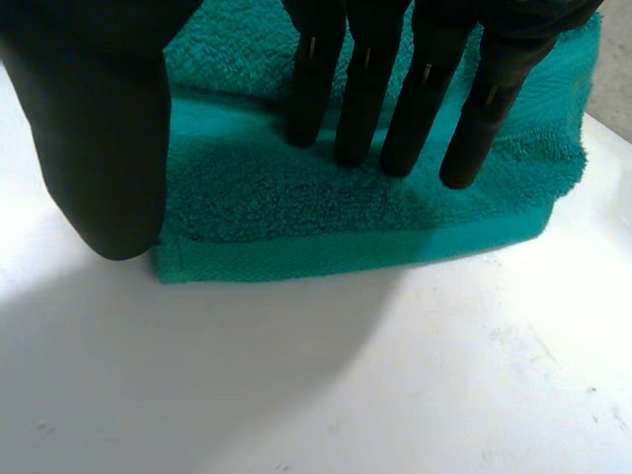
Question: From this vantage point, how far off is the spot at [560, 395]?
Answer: Close to 0.143 m.

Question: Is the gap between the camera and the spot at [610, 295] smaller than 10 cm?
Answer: No.

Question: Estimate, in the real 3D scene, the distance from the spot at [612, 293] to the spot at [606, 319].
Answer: I get 0.027 m.

